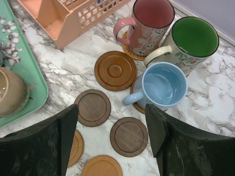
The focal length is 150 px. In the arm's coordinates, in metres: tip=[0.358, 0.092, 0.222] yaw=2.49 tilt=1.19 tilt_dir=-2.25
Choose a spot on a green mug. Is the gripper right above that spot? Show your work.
Green mug: pixel (192, 40)
Spot straight below the gripper: (107, 122)
Gap right in the image ≈ 0.205 m
Gap up in the image ≈ 0.188 m
Image right, in the arm's axes = (cos(yaw), sin(yaw)) = (cos(2.49), sin(2.49)) = (-0.795, 0.606)
Image up, in the arm's axes = (-sin(yaw), cos(yaw)) = (-0.606, -0.795)
Move = gap right × image right + gap up × image up = 0.205 × (-0.795, 0.606) + 0.188 × (-0.606, -0.795) = (-0.277, -0.025) m
Goal = tip + move = (0.358, 0.092) + (-0.277, -0.025) = (0.081, 0.067) m
Distance to move = √((-0.277)² + (-0.025)²) = 0.278 m
Lined up (within 0.02 m)? 0.278 ≥ 0.02, so no
